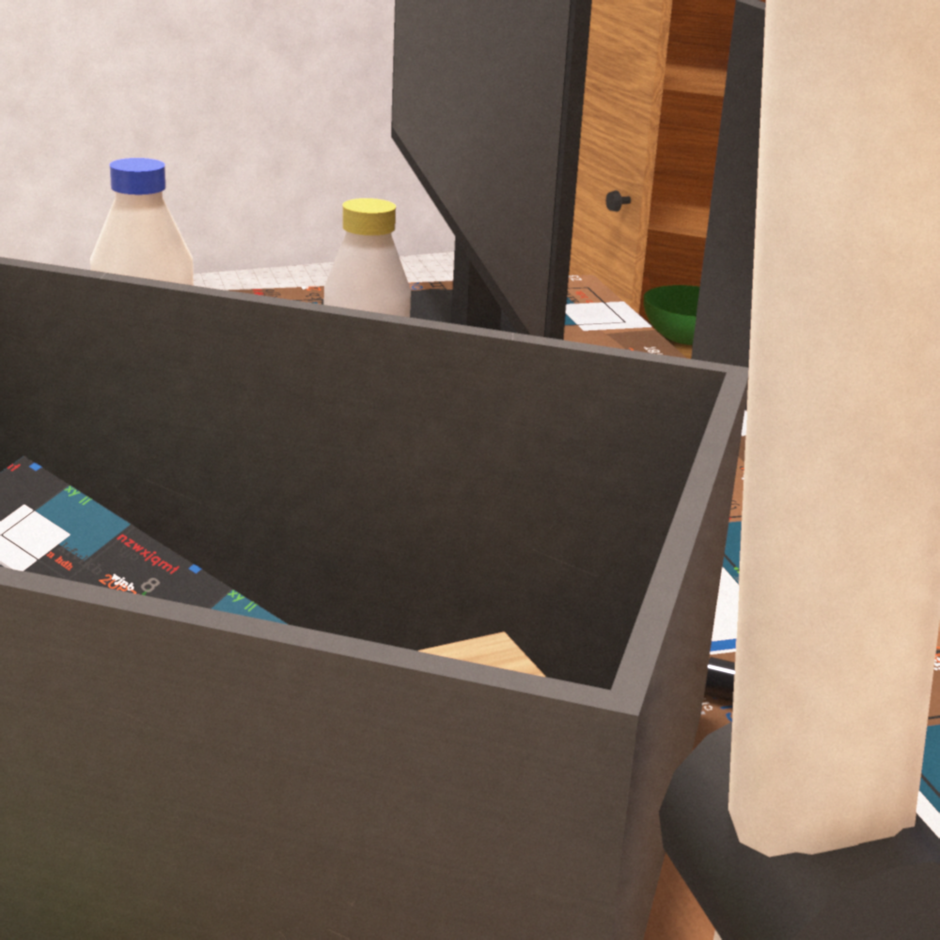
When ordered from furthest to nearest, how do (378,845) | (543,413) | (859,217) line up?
(543,413) → (378,845) → (859,217)

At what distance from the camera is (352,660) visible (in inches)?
15.39

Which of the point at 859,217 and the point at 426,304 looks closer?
the point at 859,217

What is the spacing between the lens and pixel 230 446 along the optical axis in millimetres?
675

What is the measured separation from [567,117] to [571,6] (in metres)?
0.053

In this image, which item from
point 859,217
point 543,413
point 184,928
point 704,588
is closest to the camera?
point 859,217

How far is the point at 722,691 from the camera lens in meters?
0.677

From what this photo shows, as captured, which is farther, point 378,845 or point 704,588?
point 704,588

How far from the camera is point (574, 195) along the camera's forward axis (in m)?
0.747

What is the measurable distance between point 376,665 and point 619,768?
0.228ft

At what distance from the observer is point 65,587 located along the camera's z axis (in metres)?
0.415

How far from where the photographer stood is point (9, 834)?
455 millimetres

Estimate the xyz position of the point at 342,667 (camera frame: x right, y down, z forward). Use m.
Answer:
(-0.034, 0.053, 0.393)

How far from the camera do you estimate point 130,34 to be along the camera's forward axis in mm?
2859

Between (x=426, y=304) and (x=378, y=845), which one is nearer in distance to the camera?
(x=378, y=845)

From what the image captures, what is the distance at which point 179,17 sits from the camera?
2.884m

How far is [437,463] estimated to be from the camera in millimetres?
649

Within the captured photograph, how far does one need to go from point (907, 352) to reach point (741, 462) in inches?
26.50

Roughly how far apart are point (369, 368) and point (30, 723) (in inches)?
9.95

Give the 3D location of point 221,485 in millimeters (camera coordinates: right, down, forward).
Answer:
(-116, 7, 686)

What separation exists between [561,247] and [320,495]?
0.192 m

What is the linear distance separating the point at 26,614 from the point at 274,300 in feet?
0.848

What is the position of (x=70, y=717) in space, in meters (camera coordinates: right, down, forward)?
(-0.117, 0.072, 0.428)
